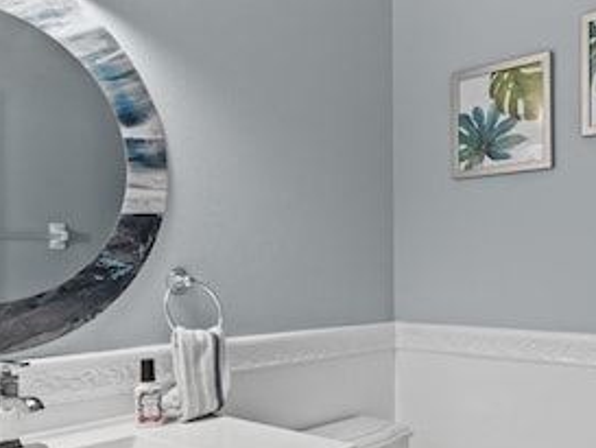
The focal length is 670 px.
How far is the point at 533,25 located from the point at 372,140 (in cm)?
63

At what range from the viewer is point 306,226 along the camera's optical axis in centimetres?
204

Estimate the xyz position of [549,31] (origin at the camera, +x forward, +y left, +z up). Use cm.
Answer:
(195, -75, 57)

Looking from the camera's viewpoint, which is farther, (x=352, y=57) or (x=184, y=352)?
(x=352, y=57)

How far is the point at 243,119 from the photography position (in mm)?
1891

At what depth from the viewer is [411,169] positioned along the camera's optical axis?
7.56 feet

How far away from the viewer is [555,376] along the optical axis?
1840 millimetres

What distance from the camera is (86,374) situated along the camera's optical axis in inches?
58.7

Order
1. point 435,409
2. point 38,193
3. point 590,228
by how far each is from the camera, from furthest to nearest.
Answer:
point 435,409 → point 590,228 → point 38,193

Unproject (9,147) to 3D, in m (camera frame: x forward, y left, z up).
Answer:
(1.48, 0.59, 0.15)

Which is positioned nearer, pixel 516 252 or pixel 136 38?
pixel 136 38

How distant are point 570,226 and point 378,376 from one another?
0.81 metres

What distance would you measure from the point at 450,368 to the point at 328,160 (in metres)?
0.78

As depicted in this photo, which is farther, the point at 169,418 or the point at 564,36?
the point at 564,36

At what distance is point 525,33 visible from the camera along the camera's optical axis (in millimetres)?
2016

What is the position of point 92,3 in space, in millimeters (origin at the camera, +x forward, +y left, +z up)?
(1607, 450, 490)

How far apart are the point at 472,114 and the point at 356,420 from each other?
1039mm

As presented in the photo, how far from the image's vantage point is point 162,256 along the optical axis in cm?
169

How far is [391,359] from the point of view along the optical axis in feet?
7.41

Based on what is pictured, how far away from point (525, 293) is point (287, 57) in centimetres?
101

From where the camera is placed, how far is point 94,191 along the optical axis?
1584 mm

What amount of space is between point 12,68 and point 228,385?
2.71 ft

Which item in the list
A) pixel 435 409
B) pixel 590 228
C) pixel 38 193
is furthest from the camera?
pixel 435 409
